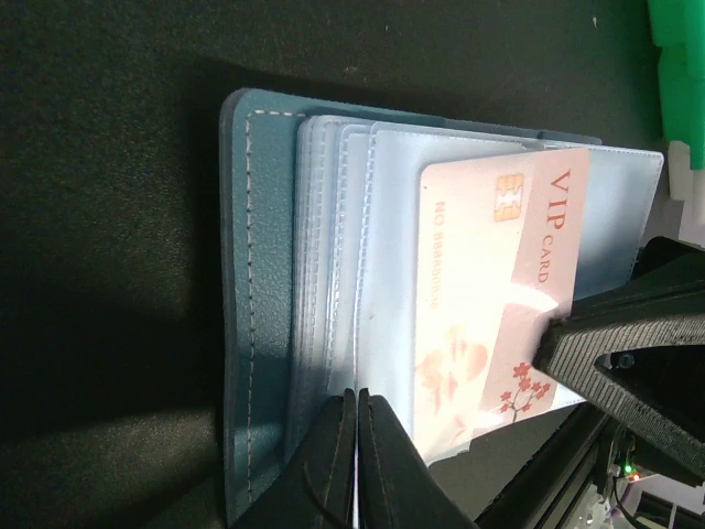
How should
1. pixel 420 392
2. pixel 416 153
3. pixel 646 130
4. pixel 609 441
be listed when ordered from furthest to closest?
pixel 609 441
pixel 646 130
pixel 420 392
pixel 416 153

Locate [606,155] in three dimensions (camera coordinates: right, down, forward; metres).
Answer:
(0.076, -0.034, 0.129)

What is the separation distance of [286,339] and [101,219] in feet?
0.123

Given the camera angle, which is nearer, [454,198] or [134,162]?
[134,162]

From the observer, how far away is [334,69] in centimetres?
8.9

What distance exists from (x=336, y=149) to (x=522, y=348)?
3.42 inches

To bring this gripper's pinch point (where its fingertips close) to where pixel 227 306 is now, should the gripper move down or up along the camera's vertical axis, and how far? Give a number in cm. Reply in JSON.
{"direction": "up", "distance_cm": 2.6}

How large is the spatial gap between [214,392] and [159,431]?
0.011 metres

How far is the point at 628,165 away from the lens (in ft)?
0.446

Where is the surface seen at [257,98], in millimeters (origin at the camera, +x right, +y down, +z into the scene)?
(-16, -27, 69)

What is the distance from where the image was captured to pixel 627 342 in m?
0.124

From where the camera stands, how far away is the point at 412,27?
106 millimetres

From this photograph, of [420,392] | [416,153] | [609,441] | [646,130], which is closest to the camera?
[416,153]

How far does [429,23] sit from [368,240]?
65 mm

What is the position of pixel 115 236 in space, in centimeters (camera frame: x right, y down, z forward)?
(-3.5, -0.5, 6.3)

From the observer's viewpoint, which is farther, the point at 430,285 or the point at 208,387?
the point at 430,285

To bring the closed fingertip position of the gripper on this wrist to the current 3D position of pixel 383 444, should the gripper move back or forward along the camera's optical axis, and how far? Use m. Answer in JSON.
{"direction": "back", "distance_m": 0.028}

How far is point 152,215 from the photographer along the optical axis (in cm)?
6.6

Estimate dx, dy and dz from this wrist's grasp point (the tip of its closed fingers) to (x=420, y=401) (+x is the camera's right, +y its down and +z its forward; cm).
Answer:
(1.7, 0.1, 1.6)

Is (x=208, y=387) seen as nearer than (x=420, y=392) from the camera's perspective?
Yes

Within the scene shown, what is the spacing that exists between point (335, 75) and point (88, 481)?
8.5 cm

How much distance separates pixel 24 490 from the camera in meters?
0.059

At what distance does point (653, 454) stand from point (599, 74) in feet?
1.178

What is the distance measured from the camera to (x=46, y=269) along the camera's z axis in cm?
5.7

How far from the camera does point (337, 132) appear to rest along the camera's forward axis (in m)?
0.076

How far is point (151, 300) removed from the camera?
68 millimetres

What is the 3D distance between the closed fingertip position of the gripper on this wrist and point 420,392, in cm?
2.2
